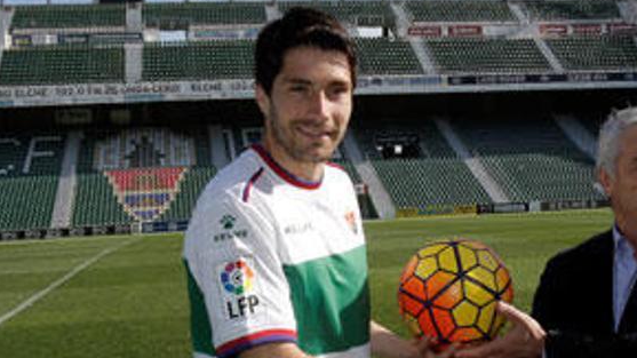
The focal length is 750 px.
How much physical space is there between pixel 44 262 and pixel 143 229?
16469mm

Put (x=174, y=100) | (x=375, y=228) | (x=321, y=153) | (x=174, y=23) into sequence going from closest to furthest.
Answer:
(x=321, y=153) < (x=375, y=228) < (x=174, y=100) < (x=174, y=23)

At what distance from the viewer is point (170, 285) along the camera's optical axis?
13.8 meters

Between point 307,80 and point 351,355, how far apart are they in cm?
90

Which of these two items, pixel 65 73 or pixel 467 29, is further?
pixel 467 29

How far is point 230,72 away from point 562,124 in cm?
2163

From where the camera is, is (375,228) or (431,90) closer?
(375,228)

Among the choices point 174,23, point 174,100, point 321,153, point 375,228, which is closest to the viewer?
point 321,153

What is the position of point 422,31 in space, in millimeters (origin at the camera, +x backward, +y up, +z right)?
(-51368, 10106, 7156)

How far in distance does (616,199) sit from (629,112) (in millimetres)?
294

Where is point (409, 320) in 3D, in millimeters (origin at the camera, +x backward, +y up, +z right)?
(-3171, -607, 392)

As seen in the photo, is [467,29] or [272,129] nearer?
[272,129]

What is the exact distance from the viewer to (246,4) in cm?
5342

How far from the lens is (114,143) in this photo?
146 feet

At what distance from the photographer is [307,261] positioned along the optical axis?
7.55 feet

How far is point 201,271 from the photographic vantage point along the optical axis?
219 cm

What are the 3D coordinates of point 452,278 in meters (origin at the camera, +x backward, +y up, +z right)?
(-3.09, -0.41, 0.56)

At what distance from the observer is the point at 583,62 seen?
4689 cm

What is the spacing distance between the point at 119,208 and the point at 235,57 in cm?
1261

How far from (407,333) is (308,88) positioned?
6.58 m

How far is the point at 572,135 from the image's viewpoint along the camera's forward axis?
47396mm

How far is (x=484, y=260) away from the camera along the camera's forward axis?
319cm

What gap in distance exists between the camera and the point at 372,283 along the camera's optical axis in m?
13.0
